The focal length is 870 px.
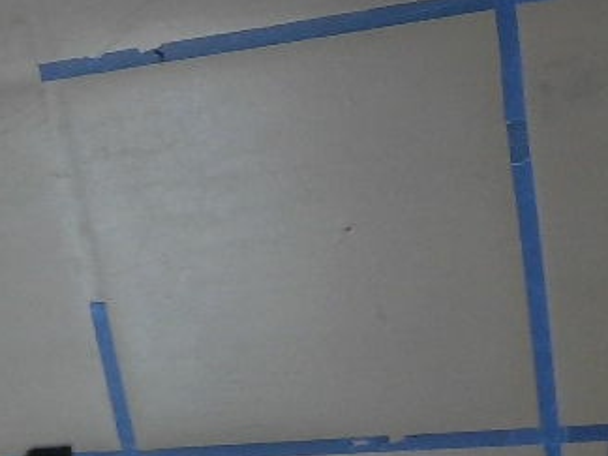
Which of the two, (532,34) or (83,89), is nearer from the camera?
(532,34)

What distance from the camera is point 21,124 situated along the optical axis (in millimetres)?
484

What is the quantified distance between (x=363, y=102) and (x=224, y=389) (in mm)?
188

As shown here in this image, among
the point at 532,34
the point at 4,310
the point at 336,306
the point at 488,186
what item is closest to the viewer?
the point at 532,34

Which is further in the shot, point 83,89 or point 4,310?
point 4,310

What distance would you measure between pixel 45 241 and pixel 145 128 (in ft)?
0.308

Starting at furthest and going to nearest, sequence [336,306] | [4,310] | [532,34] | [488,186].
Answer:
[4,310], [336,306], [488,186], [532,34]

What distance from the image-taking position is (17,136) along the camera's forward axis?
0.487m

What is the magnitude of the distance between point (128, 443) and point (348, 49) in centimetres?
27.4

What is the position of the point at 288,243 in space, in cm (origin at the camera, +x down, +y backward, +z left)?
(0.8, -48.1, 0.9)

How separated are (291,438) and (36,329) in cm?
16.4

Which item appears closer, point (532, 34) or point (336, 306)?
point (532, 34)

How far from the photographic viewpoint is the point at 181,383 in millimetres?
520

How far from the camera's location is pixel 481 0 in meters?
0.424

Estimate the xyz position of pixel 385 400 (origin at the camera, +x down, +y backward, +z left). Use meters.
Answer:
(0.096, -0.502, -0.045)

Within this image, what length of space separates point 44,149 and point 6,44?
2.44 inches

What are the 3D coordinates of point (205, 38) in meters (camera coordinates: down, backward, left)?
(-0.100, -0.452, 0.052)

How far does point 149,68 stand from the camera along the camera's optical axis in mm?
462

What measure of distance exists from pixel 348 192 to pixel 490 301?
9.5cm

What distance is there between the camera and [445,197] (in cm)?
45.9

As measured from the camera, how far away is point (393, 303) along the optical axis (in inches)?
18.99

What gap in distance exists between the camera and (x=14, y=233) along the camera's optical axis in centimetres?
50.7

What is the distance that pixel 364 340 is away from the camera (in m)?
0.492
